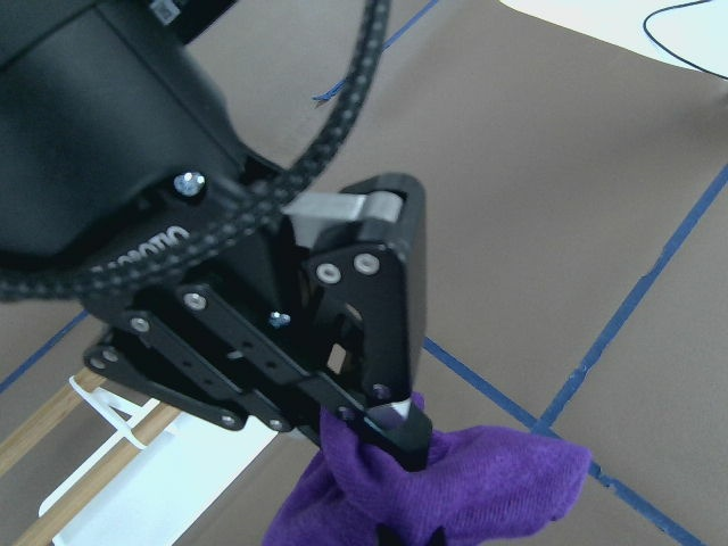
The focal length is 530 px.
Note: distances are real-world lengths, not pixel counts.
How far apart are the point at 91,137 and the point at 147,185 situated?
1.3 cm

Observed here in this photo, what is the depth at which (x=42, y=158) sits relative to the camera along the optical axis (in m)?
0.097

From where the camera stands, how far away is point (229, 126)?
115mm

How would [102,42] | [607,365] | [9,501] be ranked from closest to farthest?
[102,42] < [607,365] < [9,501]

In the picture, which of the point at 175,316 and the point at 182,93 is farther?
the point at 175,316

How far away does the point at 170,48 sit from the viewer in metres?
0.104

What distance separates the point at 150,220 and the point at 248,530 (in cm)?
36.7

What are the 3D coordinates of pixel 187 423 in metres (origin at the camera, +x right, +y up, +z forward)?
(-0.155, -0.133, 0.458)

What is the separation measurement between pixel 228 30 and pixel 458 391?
60.3cm

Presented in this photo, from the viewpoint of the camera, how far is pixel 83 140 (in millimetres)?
97

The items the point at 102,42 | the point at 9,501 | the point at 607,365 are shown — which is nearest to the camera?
the point at 102,42

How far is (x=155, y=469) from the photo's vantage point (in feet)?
1.453

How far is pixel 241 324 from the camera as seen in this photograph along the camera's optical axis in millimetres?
137

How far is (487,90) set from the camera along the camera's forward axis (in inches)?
23.32

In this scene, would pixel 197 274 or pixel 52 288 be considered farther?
pixel 197 274

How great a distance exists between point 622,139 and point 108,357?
52.1 centimetres

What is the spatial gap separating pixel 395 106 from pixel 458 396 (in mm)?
345

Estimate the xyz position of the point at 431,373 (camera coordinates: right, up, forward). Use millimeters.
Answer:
(56, -86, 441)

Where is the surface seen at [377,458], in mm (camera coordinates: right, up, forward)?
(3, -56, 156)

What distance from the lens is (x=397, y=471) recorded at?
0.152 m

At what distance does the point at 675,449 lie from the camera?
38.0 centimetres

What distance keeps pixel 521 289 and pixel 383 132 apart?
9.53 inches

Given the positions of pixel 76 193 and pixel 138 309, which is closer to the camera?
pixel 76 193
